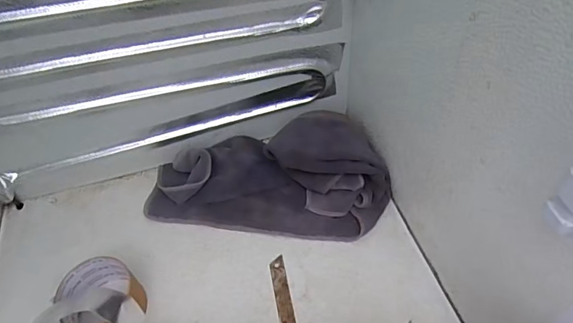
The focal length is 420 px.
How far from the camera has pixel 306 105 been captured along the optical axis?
62.8 cm

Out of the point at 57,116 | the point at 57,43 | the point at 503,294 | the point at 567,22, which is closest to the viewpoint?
the point at 567,22

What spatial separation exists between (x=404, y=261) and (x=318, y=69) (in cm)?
27.5

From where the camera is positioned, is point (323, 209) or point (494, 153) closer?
point (494, 153)

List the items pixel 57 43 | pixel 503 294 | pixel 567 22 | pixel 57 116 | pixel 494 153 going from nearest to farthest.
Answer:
pixel 567 22, pixel 494 153, pixel 503 294, pixel 57 43, pixel 57 116

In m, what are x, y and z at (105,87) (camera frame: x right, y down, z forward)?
(-0.221, -0.090, 0.517)

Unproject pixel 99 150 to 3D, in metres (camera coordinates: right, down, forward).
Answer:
(-0.258, -0.016, 0.584)

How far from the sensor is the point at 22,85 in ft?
1.570

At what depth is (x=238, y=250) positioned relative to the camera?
54.3 centimetres

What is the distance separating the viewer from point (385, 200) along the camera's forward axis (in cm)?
56.1

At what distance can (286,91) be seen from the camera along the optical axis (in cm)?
60.1

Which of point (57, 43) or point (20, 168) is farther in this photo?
point (20, 168)

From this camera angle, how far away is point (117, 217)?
0.589m

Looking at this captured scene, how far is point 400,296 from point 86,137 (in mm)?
445

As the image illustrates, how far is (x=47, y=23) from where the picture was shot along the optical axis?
437 millimetres

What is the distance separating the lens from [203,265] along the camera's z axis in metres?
0.534

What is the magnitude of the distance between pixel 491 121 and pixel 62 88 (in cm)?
45.6

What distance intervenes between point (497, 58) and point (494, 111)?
0.041 meters

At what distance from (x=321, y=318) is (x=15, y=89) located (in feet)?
1.422

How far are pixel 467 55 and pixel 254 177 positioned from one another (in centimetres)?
32.7

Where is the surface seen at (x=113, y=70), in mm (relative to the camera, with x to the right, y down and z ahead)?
(-205, -107, 504)

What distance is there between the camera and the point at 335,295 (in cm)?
50.0

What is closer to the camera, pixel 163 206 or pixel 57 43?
pixel 57 43
